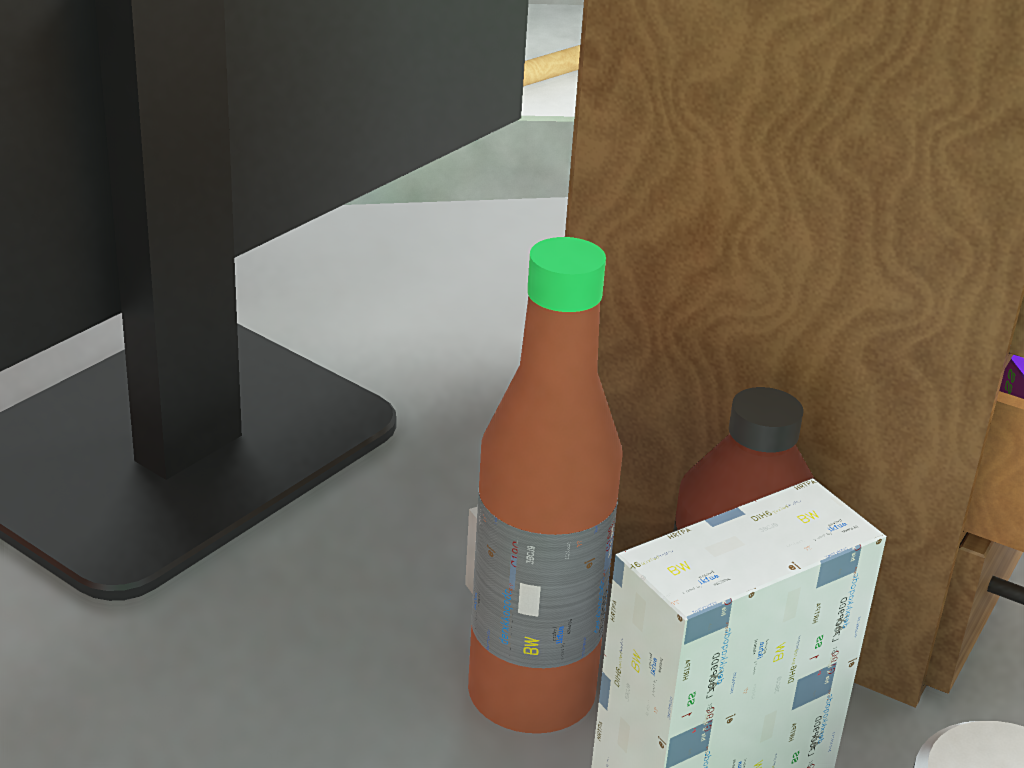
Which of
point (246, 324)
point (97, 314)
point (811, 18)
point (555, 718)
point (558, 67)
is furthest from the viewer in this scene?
point (558, 67)

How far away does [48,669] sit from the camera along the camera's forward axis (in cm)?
78.3

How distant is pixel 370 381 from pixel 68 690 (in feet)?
0.959

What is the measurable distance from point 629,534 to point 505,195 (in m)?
1.298

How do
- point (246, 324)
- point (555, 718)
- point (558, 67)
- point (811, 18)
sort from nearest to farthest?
point (811, 18) → point (555, 718) → point (246, 324) → point (558, 67)

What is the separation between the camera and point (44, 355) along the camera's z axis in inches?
39.50

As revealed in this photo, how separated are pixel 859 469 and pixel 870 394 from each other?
39 millimetres

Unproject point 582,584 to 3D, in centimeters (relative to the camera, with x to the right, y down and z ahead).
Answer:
(3.0, 8.6, 72.4)

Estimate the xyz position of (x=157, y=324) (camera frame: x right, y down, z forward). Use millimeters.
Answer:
(-176, -30, 841)

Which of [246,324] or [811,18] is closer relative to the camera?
[811,18]

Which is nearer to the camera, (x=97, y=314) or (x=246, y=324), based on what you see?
(x=97, y=314)

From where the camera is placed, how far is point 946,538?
74.1cm

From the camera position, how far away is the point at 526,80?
174.4cm

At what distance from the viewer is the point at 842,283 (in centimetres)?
70.9

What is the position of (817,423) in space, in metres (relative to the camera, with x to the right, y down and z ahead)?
(0.135, 0.017, 0.748)

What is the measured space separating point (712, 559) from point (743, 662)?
0.039m

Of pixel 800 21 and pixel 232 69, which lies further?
pixel 232 69

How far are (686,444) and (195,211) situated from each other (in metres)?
0.266

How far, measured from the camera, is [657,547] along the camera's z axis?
59.1 centimetres

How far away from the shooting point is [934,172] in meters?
0.665

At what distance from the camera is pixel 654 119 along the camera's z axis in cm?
71.8

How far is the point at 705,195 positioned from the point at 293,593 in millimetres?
289

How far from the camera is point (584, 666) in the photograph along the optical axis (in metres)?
0.755
